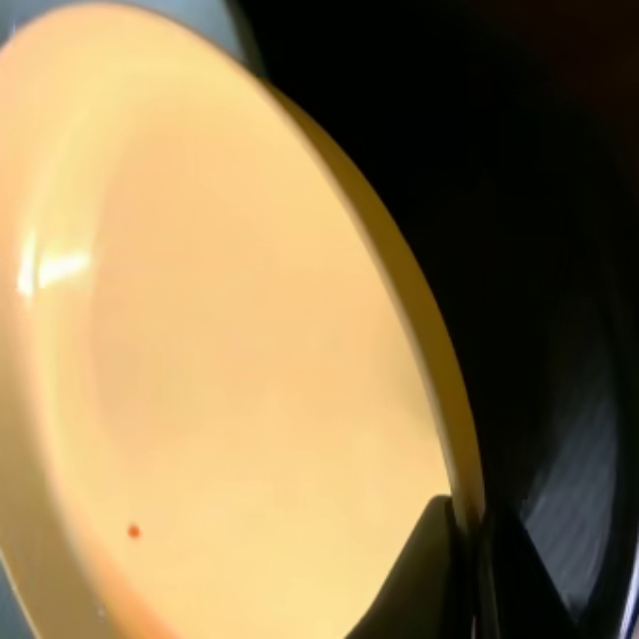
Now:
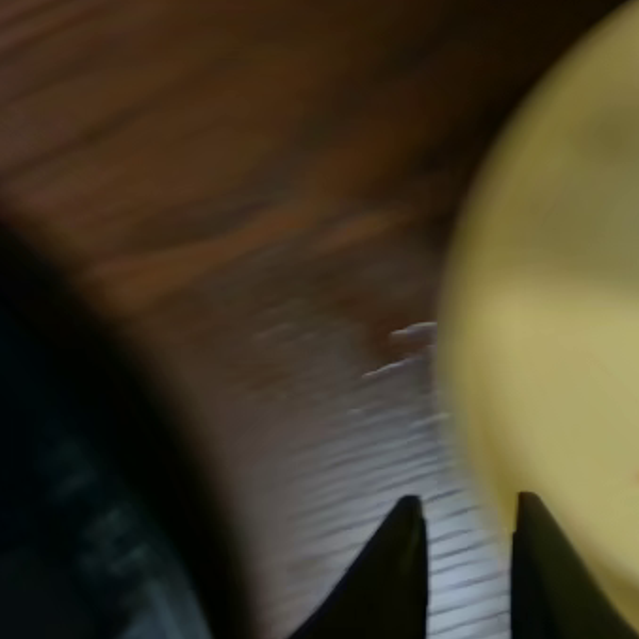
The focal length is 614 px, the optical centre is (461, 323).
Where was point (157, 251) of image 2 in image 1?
out of view
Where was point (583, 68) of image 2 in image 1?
out of view
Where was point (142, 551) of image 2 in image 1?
[580, 326]
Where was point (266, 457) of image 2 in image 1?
out of view
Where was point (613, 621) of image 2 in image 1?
on the gripper
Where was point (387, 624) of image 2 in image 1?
on the gripper
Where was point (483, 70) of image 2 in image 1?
out of view
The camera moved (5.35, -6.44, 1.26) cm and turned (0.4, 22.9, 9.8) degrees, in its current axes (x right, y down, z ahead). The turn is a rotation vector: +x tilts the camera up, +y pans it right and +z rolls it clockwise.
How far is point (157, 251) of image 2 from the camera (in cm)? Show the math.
Same point in image 1: out of view, so can't triangulate
Estimated depth ≈ 16.6 cm
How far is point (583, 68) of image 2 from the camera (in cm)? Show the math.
Same point in image 1: out of view, so can't triangulate
Estimated depth ≈ 14.8 cm
